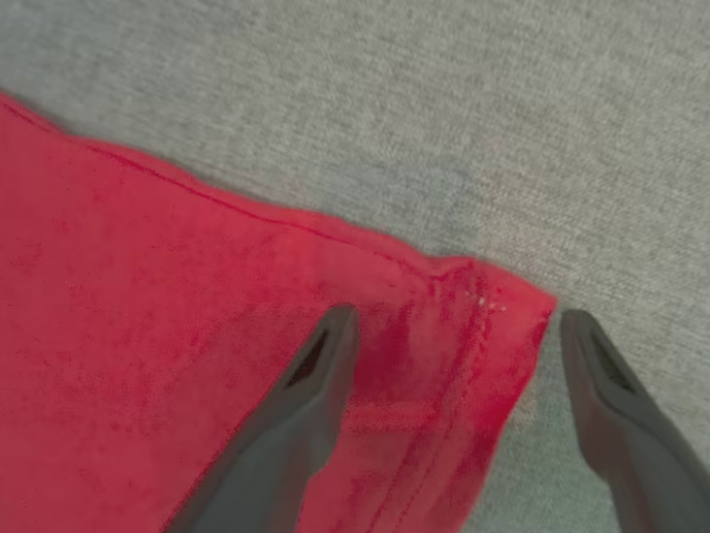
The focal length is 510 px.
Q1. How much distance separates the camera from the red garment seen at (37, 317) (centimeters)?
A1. I'd say 12.3 centimeters.

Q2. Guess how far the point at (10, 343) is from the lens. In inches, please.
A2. 4.9 inches.

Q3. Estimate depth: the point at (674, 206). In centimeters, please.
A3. Depth: 10.7 centimeters.

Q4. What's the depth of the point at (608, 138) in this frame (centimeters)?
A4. Around 10.9 centimeters.

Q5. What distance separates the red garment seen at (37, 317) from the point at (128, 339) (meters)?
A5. Somewhere around 0.021 meters.

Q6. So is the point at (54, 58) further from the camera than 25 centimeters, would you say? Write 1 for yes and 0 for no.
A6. 0

